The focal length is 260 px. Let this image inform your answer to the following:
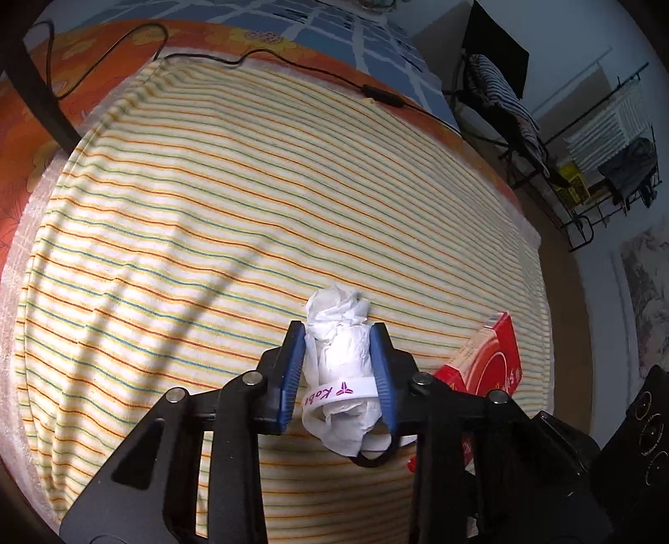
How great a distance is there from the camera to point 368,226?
6.92 inches

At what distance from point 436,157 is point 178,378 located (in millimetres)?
297

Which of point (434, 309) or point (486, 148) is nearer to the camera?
point (434, 309)

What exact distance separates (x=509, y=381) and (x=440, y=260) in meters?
0.133

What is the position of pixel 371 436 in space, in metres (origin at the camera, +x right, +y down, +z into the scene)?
(0.021, 0.096, 0.120)

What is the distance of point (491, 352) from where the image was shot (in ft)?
0.557

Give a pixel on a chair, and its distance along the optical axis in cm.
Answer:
(497, 80), 71.5 cm

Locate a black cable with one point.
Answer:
(292,67)

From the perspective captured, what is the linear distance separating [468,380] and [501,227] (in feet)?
0.781

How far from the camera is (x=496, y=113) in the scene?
65.4 centimetres

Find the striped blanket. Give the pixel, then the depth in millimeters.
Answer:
(208,209), 128 millimeters

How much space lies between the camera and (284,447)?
0.105m

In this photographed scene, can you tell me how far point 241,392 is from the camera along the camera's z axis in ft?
0.222

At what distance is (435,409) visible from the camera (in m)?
0.061

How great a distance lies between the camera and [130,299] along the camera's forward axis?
0.094 m

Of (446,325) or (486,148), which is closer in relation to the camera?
(446,325)

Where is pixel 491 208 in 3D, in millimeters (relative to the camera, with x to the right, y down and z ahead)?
(211, -75, 295)

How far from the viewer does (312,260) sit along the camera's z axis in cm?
14.8

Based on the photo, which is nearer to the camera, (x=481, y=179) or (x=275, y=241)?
(x=275, y=241)

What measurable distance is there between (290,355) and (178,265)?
73 millimetres
